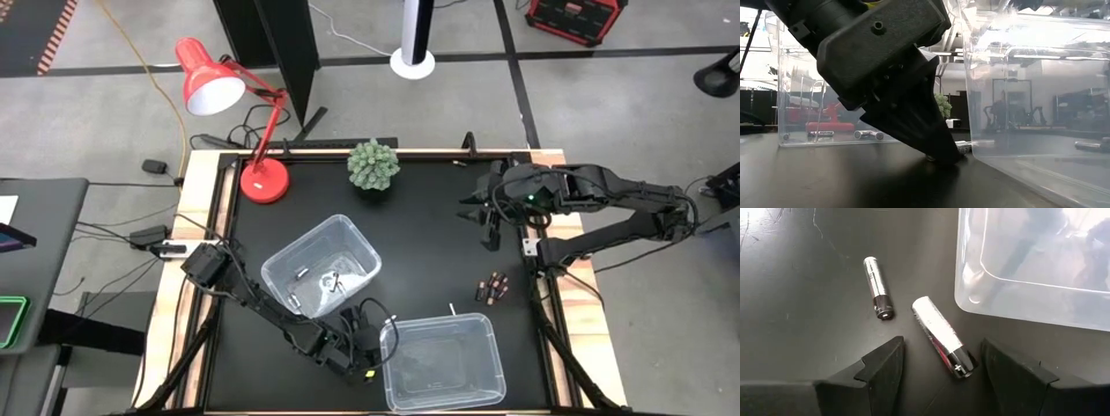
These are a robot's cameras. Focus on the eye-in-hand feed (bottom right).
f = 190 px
Input: Compute the x-y correction (gripper frame, no approach) needed to point the gripper at the whitish-silver battery at [942, 336]. Use centimeters.
Output: 0.2 centimetres left and 1.0 centimetres up.
